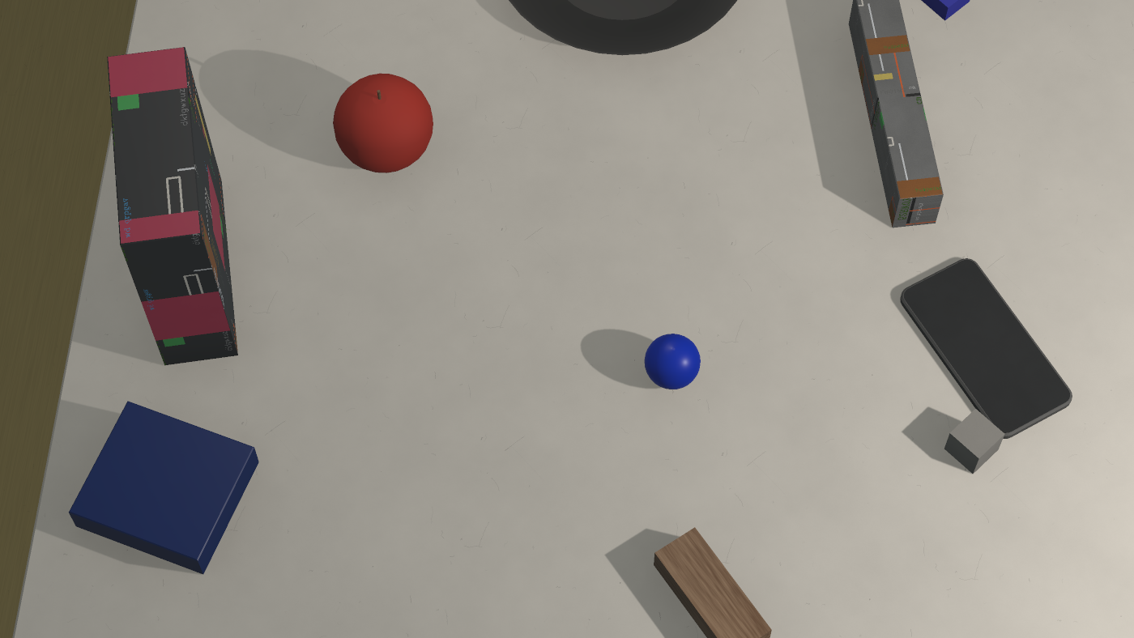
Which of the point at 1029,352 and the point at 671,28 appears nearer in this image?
the point at 1029,352

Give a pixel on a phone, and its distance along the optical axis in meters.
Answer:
(986,347), 1.733 meters

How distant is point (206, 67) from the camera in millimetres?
1864

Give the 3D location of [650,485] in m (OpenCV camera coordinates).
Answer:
(0.063, 0.125, 1.690)

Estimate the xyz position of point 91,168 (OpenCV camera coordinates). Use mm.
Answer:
(-587, -186, 2777)

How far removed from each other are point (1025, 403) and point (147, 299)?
0.664m

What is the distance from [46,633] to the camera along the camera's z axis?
64.49 inches

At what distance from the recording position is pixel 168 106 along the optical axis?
5.309 ft

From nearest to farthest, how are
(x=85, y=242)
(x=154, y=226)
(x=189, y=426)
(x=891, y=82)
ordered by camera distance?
(x=154, y=226), (x=189, y=426), (x=891, y=82), (x=85, y=242)

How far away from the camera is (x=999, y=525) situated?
5.492 feet

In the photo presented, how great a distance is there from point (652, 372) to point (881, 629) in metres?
0.256

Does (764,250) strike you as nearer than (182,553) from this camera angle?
No

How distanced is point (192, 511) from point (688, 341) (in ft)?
1.284

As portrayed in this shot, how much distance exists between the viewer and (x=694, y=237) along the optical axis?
178.8 centimetres

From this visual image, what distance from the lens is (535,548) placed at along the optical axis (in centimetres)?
166.7

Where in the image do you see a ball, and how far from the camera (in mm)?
[672, 361], 1692 mm

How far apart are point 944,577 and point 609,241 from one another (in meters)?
0.375

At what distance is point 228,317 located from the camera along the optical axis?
1.702 metres

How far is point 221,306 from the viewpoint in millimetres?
1667
